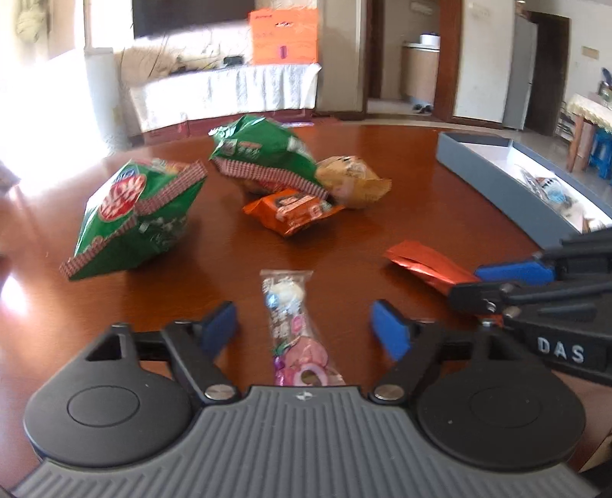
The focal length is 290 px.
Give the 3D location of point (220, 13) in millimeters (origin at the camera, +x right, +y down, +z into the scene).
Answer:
(-663, -1663, 1547)

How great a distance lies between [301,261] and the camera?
20.7 cm

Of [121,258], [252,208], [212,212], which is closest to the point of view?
[121,258]

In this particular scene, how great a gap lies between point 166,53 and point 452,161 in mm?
2316

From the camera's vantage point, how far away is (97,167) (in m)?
0.399

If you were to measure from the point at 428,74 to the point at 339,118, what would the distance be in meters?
1.568

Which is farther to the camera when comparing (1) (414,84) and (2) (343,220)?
(1) (414,84)

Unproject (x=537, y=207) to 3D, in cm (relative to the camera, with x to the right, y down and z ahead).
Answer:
(21.5, -3.0, 20.6)

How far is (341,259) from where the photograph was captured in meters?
0.210

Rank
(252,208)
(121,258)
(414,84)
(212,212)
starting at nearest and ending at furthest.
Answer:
(121,258), (252,208), (212,212), (414,84)

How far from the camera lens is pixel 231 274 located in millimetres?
198

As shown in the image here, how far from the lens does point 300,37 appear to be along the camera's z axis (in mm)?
1471

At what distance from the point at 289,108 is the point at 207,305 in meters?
1.844

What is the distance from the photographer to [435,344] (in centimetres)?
8.4

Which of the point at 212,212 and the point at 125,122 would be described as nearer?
the point at 212,212

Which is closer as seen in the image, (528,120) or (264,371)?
(264,371)

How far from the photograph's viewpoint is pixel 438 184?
1.029 feet

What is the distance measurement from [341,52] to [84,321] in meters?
2.409

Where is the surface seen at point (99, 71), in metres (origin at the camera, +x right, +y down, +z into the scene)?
(-1.428, -1.137, 1.285)

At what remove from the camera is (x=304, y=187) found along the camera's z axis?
0.833ft

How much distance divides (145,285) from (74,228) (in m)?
0.170

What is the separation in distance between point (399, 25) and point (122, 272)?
13.986 feet

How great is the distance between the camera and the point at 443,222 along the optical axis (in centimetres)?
25.0
